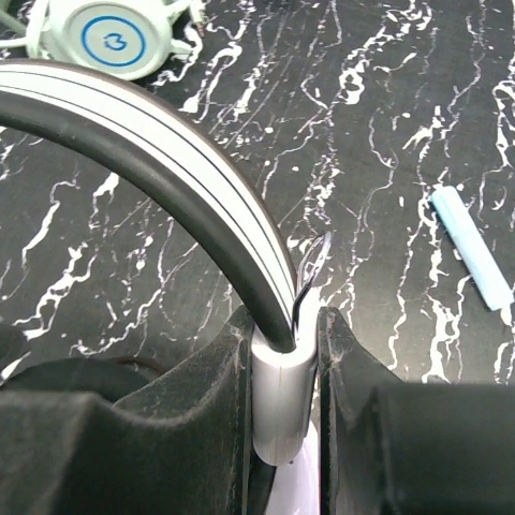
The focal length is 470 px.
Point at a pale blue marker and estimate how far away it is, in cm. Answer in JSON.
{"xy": [455, 219], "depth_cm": 41.1}
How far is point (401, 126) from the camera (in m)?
0.456
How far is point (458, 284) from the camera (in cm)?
40.7
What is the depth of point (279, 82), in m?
0.464
